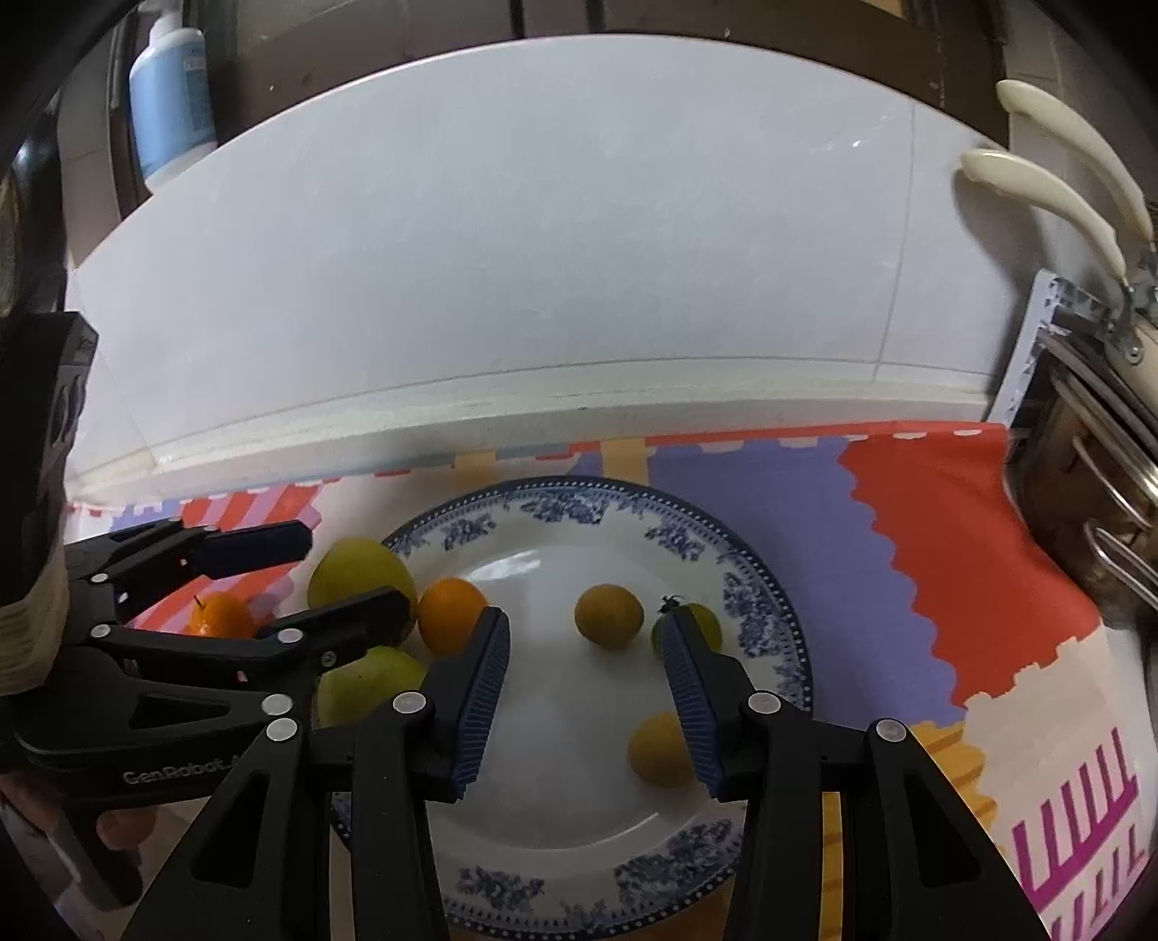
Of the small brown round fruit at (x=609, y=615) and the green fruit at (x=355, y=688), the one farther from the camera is the small brown round fruit.
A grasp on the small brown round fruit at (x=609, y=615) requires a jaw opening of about 2.7 cm.
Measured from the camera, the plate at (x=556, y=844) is 12.1 cm away.
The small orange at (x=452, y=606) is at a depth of 17.0 cm.
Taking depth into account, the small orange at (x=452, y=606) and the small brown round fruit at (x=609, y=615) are 6.2 cm apart.
